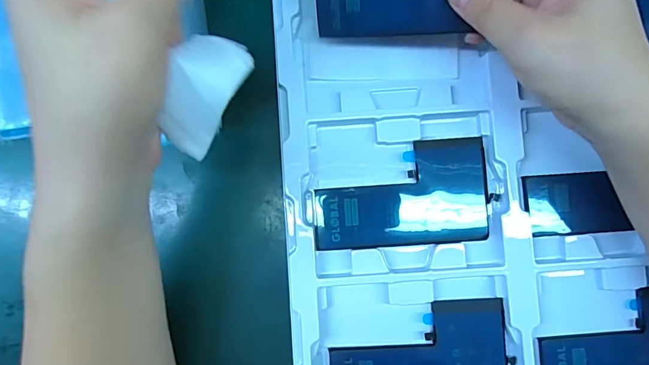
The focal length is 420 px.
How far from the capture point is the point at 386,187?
0.270 m

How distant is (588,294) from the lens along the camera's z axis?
0.861ft

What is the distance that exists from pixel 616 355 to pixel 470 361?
0.092 metres

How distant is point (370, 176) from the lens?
0.897ft

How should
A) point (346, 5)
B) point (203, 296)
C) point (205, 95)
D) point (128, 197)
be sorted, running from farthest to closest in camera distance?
point (203, 296) → point (346, 5) → point (205, 95) → point (128, 197)

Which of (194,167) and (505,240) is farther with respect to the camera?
(194,167)

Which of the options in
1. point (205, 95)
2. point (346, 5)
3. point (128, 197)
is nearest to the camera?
point (128, 197)

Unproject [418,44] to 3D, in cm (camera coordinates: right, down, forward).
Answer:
(6.2, -9.0, 27.9)

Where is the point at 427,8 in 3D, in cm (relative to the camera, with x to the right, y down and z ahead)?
(5.9, -10.0, 24.6)

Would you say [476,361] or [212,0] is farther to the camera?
[212,0]

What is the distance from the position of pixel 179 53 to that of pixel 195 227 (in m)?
0.132

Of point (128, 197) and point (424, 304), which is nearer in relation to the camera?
point (128, 197)

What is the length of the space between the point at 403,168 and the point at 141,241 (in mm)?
158

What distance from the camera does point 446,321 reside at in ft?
0.853

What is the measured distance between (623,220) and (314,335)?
0.195 metres

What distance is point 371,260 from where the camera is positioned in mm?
265

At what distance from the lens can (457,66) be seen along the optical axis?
0.276 meters

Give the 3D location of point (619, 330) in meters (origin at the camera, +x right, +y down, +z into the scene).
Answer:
(0.187, 0.094, 0.258)

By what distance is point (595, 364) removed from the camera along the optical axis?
25.4cm

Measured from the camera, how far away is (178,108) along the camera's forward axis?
210mm

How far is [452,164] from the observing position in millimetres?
269
